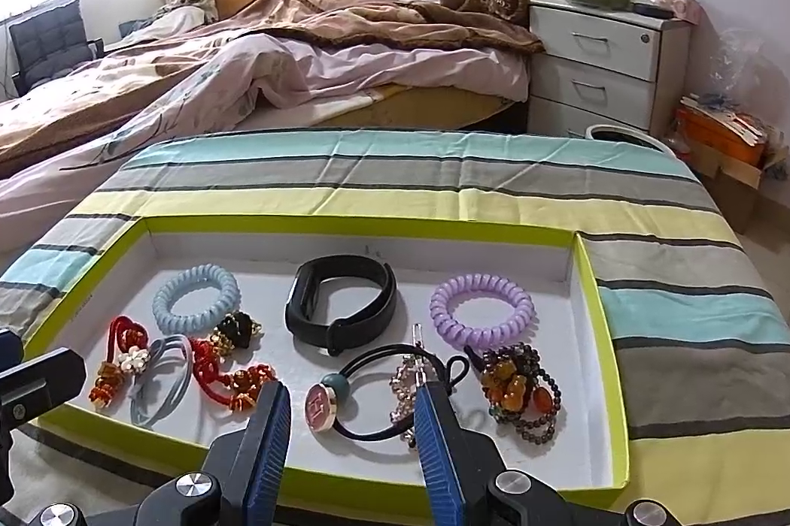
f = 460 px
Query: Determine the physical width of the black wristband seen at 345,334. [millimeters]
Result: 52 millimeters.
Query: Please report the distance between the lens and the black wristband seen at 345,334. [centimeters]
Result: 21.6 centimeters.
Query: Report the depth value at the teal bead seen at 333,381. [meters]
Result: 0.197 meters.
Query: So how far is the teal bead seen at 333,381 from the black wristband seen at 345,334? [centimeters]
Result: 2.7 centimeters.
